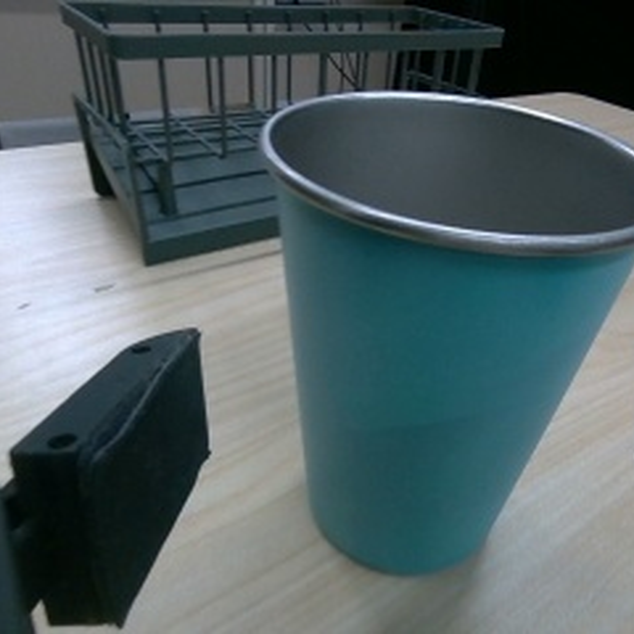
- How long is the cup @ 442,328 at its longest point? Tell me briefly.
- The actual length of the cup @ 442,328 is close to 4.2 inches.
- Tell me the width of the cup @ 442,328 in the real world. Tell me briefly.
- For the cup @ 442,328, the width is 2.8 inches.
